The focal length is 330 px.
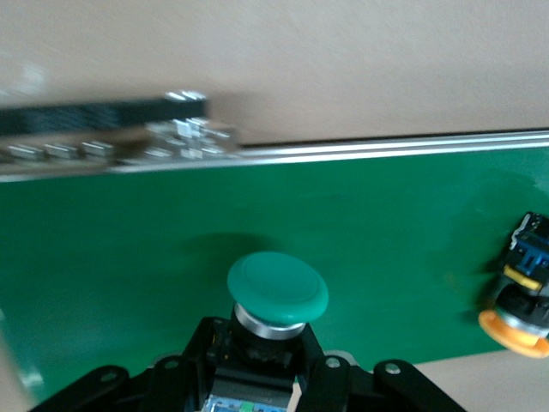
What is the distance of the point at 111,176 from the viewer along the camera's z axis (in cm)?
14.5

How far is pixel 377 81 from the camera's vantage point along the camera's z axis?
0.213m

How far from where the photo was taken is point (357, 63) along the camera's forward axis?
0.207 meters

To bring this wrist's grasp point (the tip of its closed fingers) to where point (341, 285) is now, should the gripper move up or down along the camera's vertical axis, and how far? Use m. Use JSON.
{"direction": "up", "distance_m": 0.019}

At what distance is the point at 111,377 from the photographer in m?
0.106

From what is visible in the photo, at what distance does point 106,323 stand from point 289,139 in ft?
0.499

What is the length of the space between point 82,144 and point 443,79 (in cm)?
21.9

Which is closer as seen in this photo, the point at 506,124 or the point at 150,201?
the point at 150,201

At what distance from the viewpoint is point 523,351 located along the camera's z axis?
21.2 centimetres

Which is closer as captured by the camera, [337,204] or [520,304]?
[337,204]

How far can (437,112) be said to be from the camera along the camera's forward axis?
229 millimetres

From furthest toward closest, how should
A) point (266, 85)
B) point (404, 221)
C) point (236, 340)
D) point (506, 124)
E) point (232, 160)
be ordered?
point (506, 124) → point (266, 85) → point (404, 221) → point (232, 160) → point (236, 340)

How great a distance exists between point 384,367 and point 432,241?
0.103 meters

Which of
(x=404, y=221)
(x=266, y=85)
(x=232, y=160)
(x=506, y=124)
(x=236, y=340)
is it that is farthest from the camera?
(x=506, y=124)

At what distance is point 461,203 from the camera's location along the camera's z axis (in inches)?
7.16

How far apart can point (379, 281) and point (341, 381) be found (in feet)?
0.317

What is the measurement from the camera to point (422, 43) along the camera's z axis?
20.8 centimetres

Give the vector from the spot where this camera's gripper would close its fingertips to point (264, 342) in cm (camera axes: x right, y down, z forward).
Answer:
(0.6, -1.4, -4.5)

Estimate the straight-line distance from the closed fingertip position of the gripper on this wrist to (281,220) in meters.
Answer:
0.058

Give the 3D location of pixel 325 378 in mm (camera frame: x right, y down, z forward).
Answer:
(15, 54, 105)

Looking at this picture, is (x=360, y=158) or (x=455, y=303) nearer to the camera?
(x=360, y=158)

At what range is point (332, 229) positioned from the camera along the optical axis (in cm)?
17.3

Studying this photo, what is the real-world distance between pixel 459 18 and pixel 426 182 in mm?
116

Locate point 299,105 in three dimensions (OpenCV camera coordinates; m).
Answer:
(0.014, -0.067, 0.211)

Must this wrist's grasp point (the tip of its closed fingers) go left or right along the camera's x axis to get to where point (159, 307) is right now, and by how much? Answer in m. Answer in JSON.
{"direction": "left", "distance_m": 0.053}

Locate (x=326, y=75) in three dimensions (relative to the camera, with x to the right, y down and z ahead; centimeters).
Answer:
(3.1, -8.4, 20.7)

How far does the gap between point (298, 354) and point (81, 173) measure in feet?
0.387
